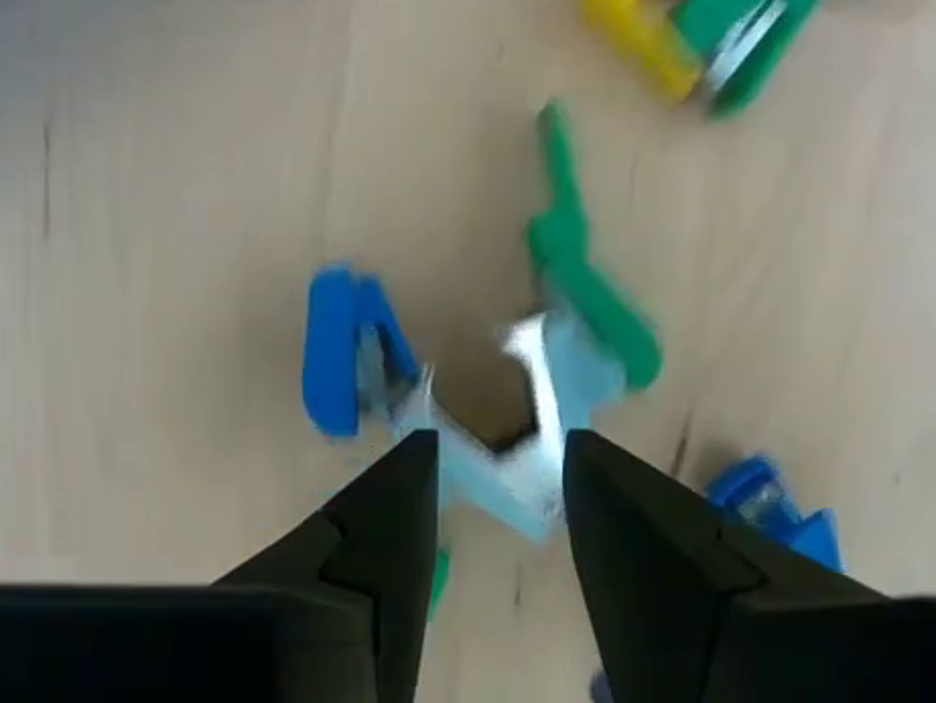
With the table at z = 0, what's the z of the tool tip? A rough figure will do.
The tips are 51 millimetres up.
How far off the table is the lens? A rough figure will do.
The camera is at 156 millimetres.
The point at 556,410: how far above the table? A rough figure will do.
Its height is 18 millimetres.
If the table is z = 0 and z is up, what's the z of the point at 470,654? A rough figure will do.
Its height is 0 millimetres.
